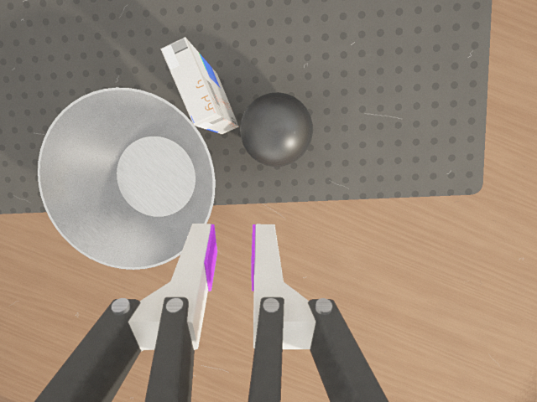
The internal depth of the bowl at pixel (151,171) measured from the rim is 5.4 cm.
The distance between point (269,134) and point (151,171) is 12.6 cm.
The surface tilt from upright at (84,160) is 29°.
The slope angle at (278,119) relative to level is 12°.
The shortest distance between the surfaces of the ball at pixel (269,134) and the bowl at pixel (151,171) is 2.8 cm.
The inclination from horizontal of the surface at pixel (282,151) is 38°.
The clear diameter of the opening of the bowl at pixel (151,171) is 13.1 cm.
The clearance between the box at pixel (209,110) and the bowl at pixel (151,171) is 0.5 cm.
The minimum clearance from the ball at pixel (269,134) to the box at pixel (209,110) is 0.6 cm.
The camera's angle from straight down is 9°.
